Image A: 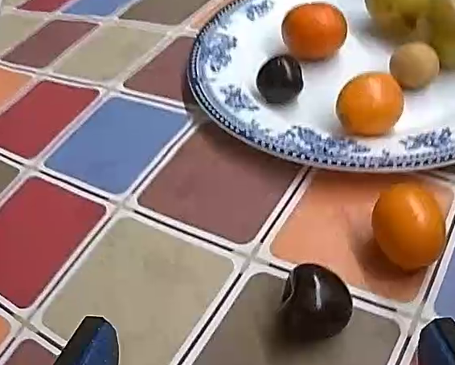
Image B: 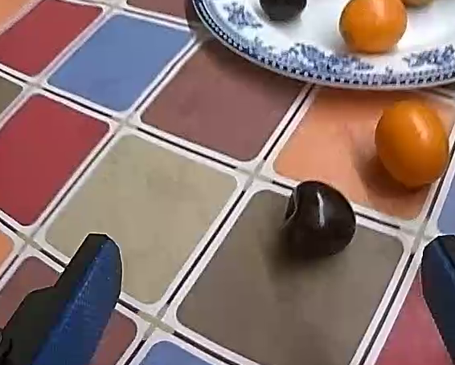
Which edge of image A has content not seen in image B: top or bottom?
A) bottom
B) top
B
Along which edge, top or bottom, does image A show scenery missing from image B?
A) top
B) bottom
A
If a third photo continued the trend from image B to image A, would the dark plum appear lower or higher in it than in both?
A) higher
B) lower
B
